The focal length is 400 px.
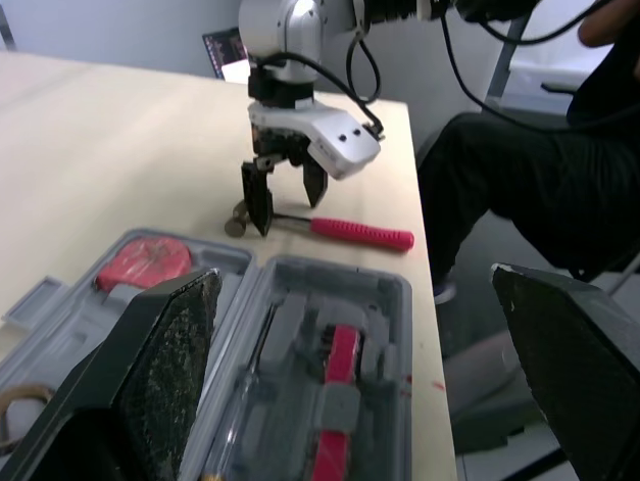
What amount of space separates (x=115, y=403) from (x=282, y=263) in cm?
25.7

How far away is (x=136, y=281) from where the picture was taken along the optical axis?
0.29 meters

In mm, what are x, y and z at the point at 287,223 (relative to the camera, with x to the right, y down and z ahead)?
(-31, -16, 384)

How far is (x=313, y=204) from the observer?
0.41m

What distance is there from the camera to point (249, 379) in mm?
239

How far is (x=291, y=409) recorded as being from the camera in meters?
0.23

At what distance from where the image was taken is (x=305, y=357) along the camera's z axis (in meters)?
0.26

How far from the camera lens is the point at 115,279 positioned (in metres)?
0.29

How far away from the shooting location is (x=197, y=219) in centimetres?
37.7

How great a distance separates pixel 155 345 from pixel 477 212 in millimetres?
888

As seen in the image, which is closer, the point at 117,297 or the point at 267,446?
the point at 267,446

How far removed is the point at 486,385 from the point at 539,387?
0.34 m

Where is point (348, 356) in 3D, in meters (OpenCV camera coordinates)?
(0.018, 0.073, 0.251)

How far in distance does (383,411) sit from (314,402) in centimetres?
3.9

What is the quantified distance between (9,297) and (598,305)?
0.35m

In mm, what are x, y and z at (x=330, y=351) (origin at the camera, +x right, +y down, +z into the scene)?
(7, 71, 257)

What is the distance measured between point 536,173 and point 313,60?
0.68m

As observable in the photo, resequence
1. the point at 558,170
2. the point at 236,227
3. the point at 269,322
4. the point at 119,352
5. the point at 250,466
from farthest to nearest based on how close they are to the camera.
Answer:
the point at 558,170 > the point at 236,227 > the point at 269,322 > the point at 250,466 > the point at 119,352

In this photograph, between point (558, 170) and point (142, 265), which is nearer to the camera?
point (142, 265)

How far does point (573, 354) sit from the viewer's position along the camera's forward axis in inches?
2.81

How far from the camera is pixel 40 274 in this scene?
1.004ft

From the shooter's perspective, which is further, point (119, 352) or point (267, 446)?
point (267, 446)

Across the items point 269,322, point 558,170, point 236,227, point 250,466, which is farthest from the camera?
point 558,170
